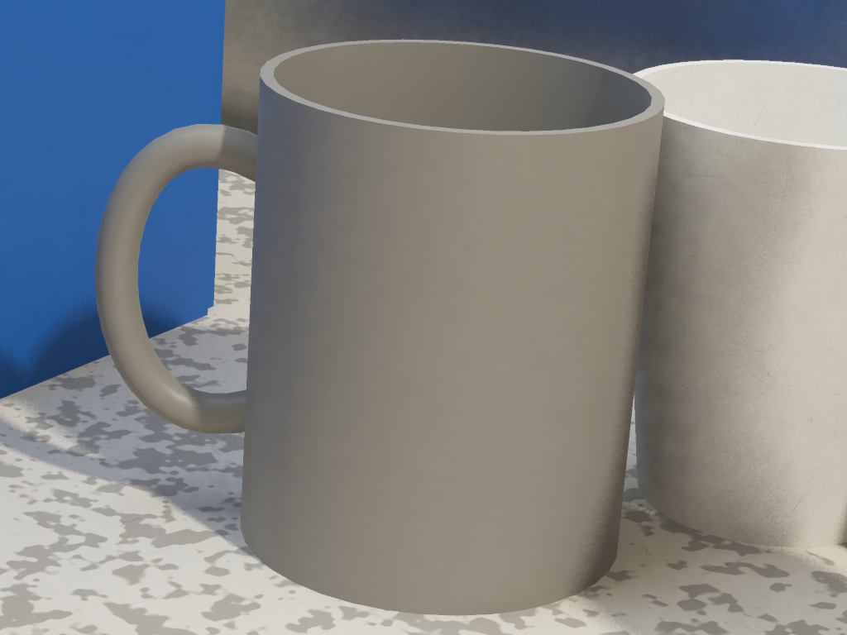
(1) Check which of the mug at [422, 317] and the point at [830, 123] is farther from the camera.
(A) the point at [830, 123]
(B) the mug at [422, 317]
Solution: (A)
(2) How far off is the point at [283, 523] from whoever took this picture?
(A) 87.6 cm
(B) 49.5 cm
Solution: (B)
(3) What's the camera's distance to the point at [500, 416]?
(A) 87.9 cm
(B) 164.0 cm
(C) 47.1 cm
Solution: (C)
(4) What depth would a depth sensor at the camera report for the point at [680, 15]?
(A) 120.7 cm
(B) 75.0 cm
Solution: (B)
